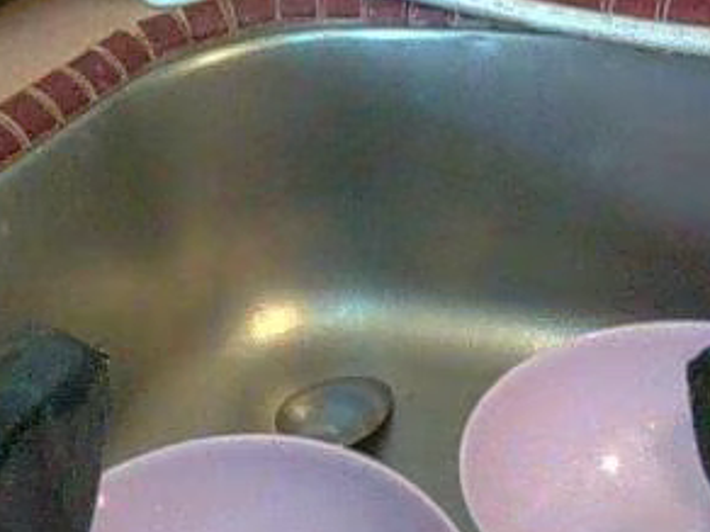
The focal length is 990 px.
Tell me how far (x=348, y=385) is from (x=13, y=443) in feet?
1.13

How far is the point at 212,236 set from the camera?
1.333ft

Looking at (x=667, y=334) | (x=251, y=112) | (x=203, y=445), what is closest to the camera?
(x=203, y=445)

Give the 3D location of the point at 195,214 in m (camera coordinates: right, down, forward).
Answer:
(-0.065, -0.021, 0.398)

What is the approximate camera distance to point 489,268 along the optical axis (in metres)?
0.41

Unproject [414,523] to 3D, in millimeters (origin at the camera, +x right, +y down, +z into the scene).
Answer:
(18, 77, 288)

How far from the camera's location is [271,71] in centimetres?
39.1

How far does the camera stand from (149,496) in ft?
0.99

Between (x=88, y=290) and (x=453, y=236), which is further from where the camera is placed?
(x=453, y=236)

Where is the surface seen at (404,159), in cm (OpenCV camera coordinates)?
(2.0, -4.4, 39.9)

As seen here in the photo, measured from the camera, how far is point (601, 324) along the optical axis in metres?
0.40

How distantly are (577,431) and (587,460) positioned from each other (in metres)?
0.01

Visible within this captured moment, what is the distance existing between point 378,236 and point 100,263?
0.389 ft

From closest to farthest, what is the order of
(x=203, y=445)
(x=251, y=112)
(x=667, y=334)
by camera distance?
1. (x=203, y=445)
2. (x=667, y=334)
3. (x=251, y=112)

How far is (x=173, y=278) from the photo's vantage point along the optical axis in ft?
1.31

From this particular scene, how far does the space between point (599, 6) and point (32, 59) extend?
0.694ft

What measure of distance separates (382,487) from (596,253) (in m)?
0.14

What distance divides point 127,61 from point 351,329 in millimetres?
146

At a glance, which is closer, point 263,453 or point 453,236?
point 263,453

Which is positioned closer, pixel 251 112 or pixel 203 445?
pixel 203 445

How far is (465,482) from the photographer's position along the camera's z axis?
0.30 meters

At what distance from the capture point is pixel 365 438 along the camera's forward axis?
38.6 centimetres

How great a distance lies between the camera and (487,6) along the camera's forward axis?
36.2 centimetres
